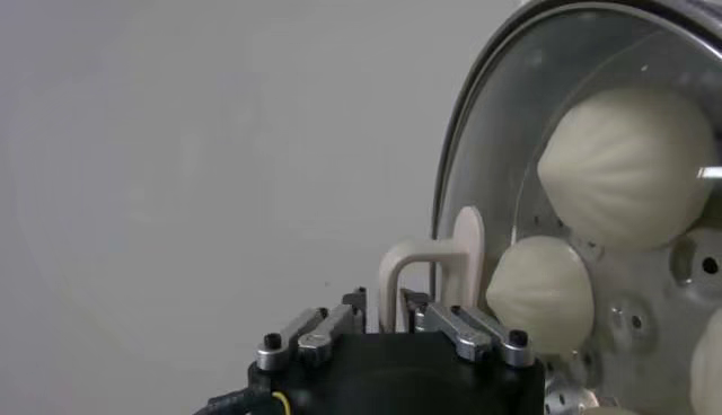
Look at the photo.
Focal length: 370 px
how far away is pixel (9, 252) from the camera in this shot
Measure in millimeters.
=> 474
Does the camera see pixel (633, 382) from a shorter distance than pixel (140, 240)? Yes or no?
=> Yes
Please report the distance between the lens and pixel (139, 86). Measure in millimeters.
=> 465
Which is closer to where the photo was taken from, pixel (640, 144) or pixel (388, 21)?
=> pixel (640, 144)
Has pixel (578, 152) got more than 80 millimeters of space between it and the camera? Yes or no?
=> Yes
